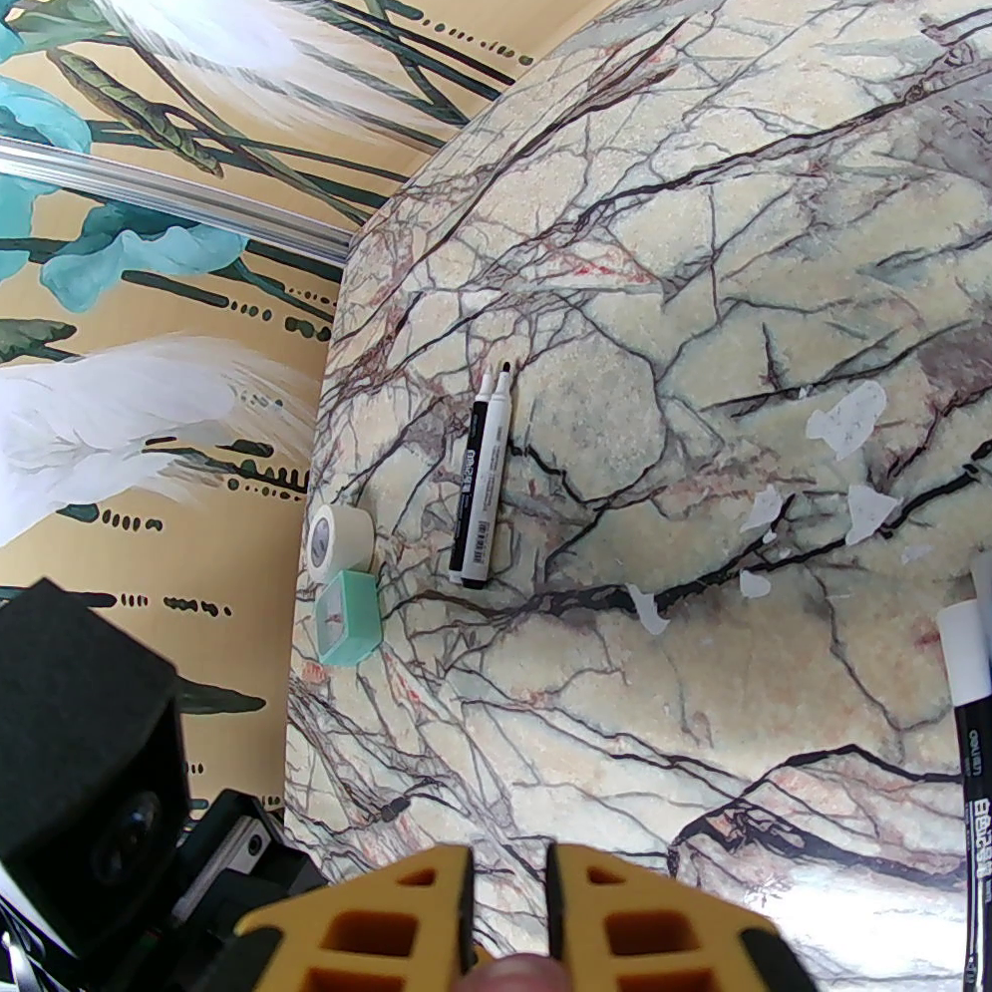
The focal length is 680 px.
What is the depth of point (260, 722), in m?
0.71
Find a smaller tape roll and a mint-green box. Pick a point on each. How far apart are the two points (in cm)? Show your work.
Smaller tape roll: pixel (337, 538), depth ~ 52.3 cm
Mint-green box: pixel (350, 619), depth ~ 49.0 cm
Difference in the image plane ~ 6.1 cm
Depth difference = 52.3 - 49.0 = 3.3 cm
Total distance = sqrt(difference in the image plane**2 + depth difference**2) = sqrt(6.1**2 + 3.3**2) = 6.9 cm
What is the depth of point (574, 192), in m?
0.40
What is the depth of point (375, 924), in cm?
6.7
